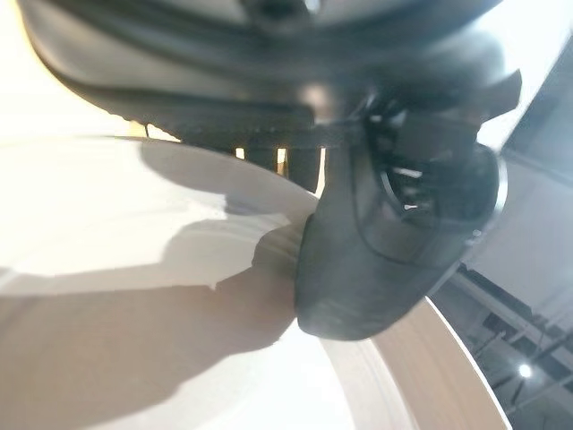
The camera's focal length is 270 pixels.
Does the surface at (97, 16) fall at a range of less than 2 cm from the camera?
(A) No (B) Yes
(A) No
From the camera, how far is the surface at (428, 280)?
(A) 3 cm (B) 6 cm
(B) 6 cm
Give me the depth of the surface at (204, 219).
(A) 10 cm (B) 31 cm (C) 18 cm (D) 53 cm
(A) 10 cm
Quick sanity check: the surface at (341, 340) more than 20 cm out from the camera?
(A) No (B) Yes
(A) No
